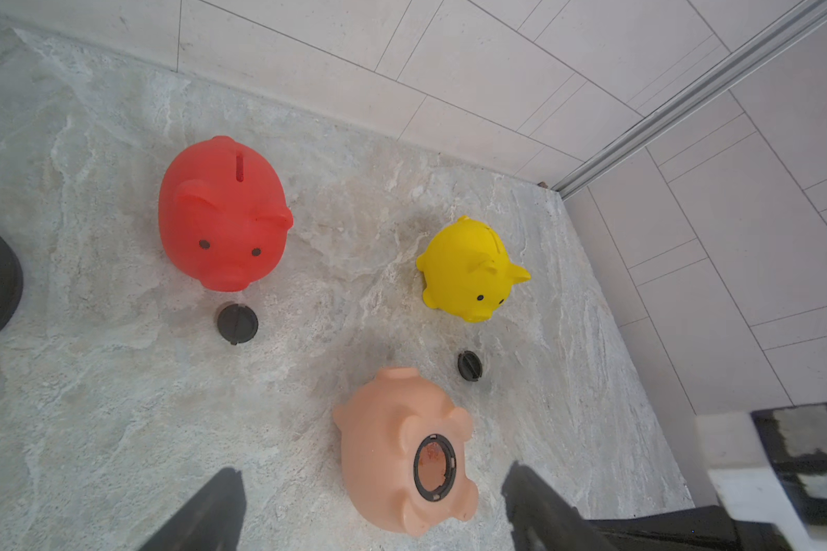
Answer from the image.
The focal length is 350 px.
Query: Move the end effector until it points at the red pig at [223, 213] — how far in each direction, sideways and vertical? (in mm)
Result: 114 mm left, 13 mm up
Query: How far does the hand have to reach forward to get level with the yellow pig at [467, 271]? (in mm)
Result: 291 mm
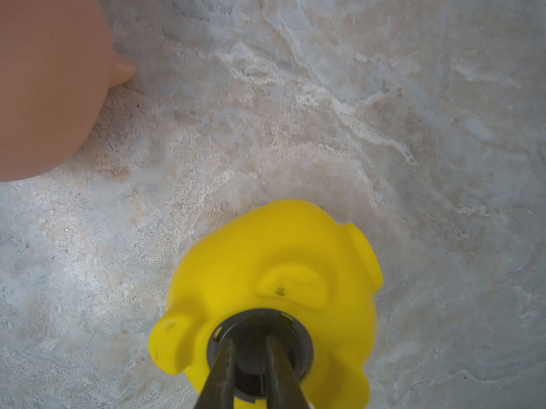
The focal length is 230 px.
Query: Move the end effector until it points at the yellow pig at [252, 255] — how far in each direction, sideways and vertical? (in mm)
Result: 0 mm right, 29 mm up
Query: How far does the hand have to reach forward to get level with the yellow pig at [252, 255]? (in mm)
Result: 21 mm
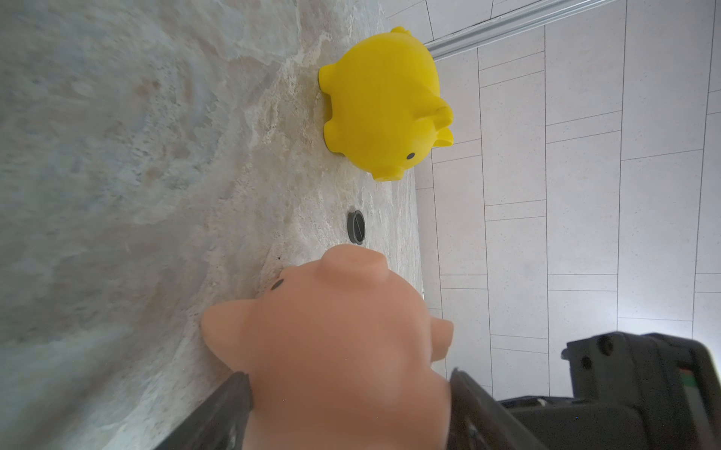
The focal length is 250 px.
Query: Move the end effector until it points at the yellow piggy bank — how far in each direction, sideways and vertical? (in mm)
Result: 29 mm right, 87 mm up
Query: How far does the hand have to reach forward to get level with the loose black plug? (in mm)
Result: 196 mm
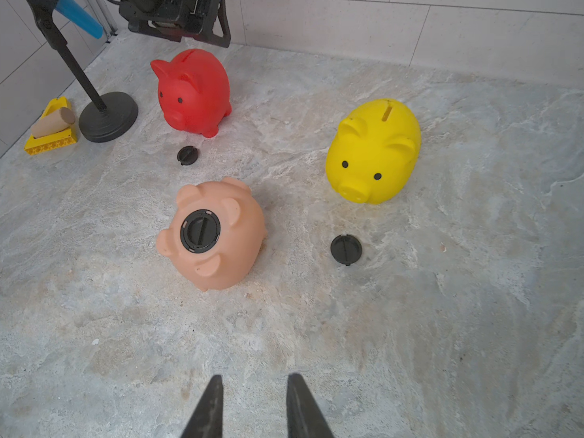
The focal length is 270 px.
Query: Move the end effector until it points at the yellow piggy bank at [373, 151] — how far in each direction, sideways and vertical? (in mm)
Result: 124 mm right, 35 mm up
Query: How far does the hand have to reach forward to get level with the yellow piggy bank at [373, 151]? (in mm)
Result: 228 mm
